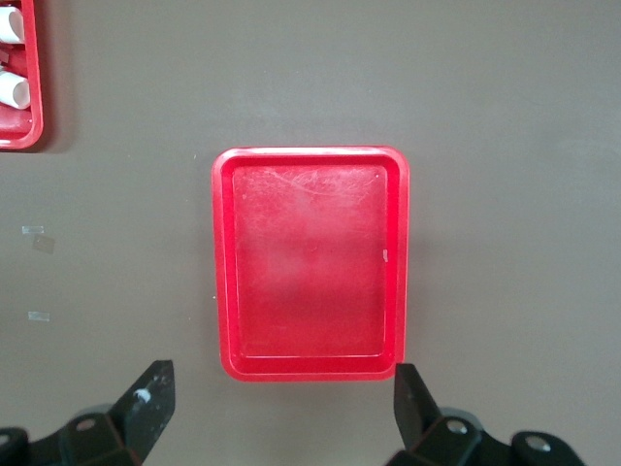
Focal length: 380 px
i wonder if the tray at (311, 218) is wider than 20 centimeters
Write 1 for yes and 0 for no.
1

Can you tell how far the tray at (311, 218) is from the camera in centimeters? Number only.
54.2

